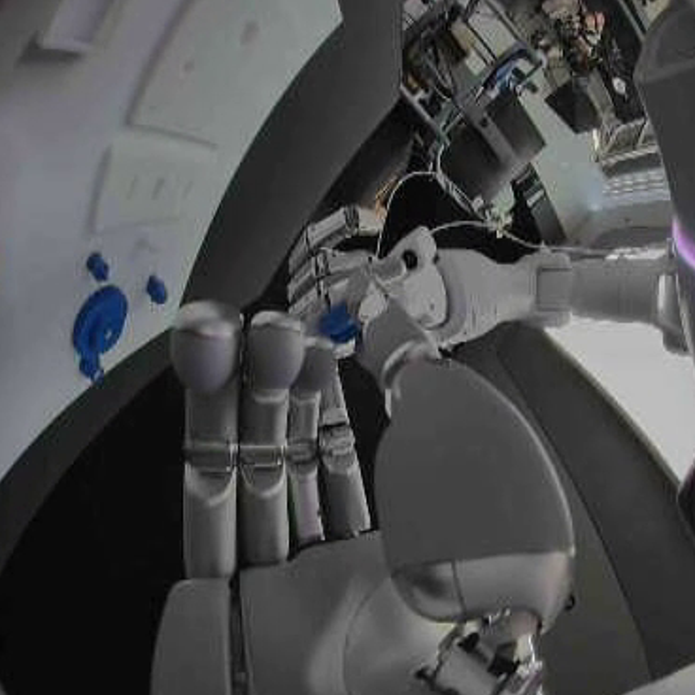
The camera's distance to pixel <221, 150> comes out to twenty-one centimetres.
Pixel <590, 471> sits one hundred three centimetres from the camera.
Of pixel <201, 136> and pixel <531, 153>, the camera is farther from pixel <531, 153>.
Pixel <512, 144> sits eighty-nine centimetres from the camera.
Pixel <357, 197> has a depth from the camera of one hundred thirty-one centimetres.
The distance separating pixel <590, 471> and pixel <221, 150> is roughly one hundred ninety-four centimetres.
From where the picture was taken, pixel <590, 378> is about one hundred twenty-three centimetres away.
